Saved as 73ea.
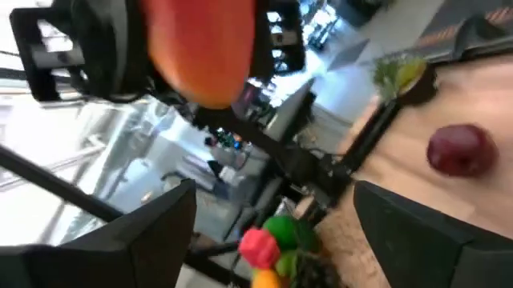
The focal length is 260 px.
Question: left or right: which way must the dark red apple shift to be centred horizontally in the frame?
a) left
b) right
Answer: a)

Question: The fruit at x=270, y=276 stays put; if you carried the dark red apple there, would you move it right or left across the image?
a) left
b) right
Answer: a)

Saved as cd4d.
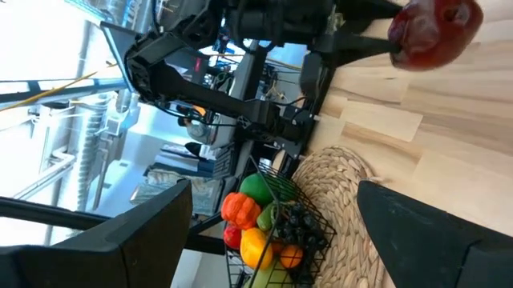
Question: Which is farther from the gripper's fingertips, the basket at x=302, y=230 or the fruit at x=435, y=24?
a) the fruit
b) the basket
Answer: b)

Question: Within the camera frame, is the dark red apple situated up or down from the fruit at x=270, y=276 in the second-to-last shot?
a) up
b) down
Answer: a)

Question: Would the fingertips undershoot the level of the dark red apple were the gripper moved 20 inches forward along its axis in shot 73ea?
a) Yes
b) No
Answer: b)

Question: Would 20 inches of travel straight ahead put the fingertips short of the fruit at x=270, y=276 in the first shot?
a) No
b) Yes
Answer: a)

